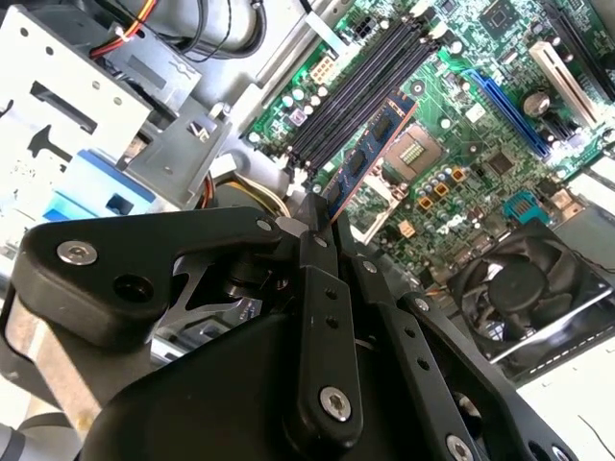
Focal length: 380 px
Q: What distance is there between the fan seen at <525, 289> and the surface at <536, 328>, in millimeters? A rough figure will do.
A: 33
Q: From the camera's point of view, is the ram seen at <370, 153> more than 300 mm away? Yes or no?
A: No
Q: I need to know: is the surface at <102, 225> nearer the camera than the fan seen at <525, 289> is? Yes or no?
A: Yes
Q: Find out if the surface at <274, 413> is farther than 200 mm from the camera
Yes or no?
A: No
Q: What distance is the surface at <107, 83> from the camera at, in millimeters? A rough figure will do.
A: 161
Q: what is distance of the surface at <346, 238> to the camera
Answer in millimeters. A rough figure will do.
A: 134
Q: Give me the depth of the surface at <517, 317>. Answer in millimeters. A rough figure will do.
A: 270
